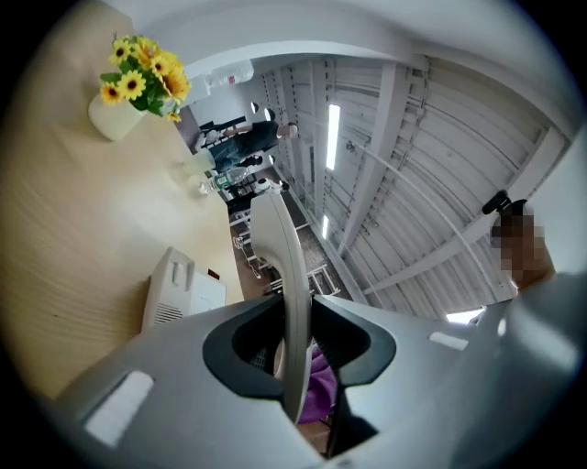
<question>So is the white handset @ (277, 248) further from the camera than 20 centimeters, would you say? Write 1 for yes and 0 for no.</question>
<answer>0</answer>
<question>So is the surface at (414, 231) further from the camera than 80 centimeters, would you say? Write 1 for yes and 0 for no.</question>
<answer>1</answer>
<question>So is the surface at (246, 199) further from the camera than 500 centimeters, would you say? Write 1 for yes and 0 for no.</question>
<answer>0</answer>
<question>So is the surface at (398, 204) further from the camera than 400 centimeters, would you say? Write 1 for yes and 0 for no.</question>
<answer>0</answer>
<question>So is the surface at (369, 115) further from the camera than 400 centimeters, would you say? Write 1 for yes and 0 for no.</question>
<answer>0</answer>
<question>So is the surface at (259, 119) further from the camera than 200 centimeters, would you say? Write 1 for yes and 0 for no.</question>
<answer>1</answer>
